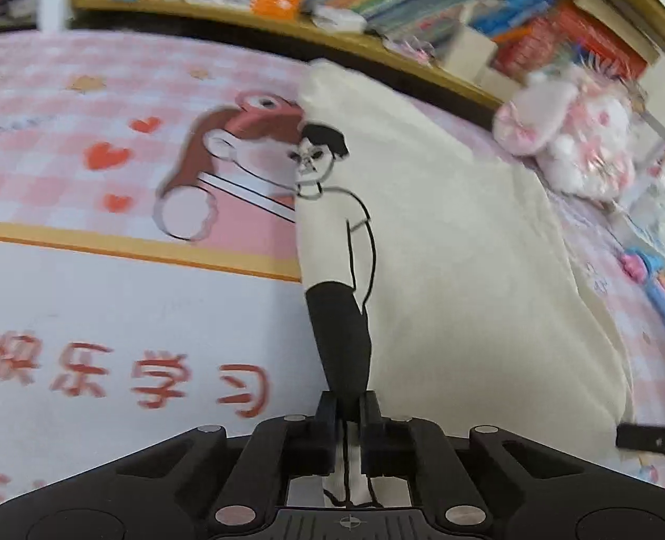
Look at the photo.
| the point at (531, 106) depth from viewpoint | 16.3 inches |
| sensor-to-point at (464, 42) distance | 17.2 inches |
| the point at (581, 382) distance from viewpoint | 8.0 inches |
| distance camera to the point at (473, 9) | 17.0 inches |
| range to the point at (611, 56) | 17.4 inches |
